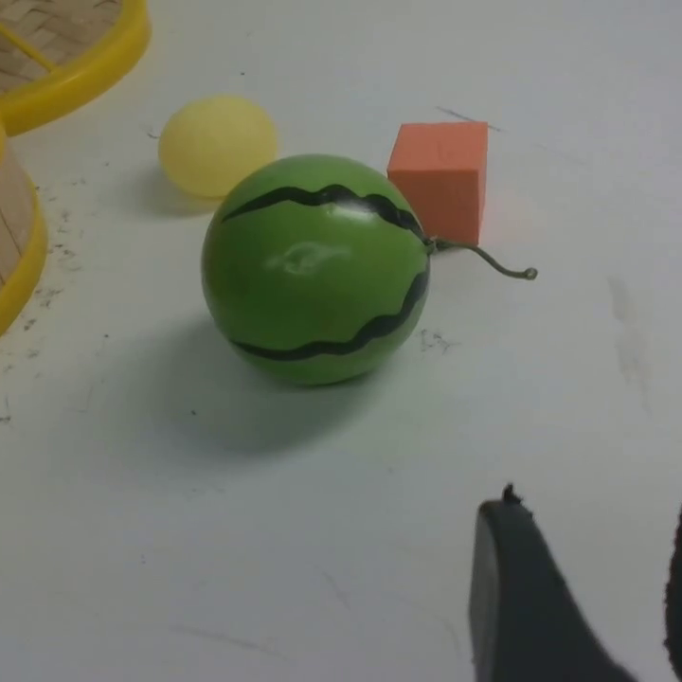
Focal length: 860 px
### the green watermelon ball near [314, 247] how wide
7.2 centimetres wide.

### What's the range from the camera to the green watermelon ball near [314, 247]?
The green watermelon ball near [314, 247] sits about 25.5 centimetres away.

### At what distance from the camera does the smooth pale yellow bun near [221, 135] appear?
It's about 38.0 centimetres away.

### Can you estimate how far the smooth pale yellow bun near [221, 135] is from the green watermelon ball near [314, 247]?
Best guess: 14.5 centimetres.

